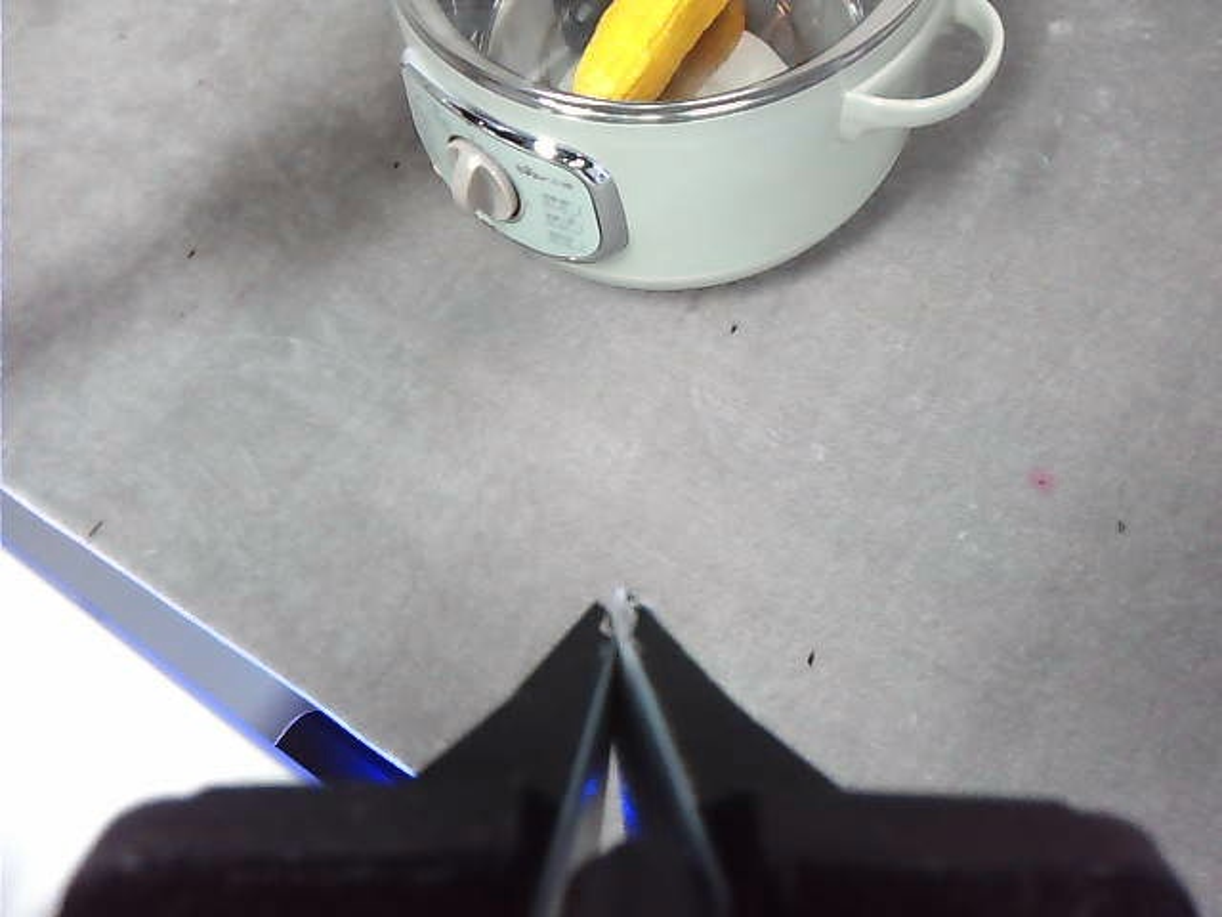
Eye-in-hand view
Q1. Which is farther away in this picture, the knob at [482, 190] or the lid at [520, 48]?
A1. the lid

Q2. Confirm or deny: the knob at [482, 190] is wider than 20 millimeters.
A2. yes

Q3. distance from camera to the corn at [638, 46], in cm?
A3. approximately 39.0 centimeters

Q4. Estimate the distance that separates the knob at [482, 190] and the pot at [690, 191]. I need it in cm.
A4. approximately 8.8 centimeters

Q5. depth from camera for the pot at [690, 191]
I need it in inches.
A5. approximately 13.9 inches

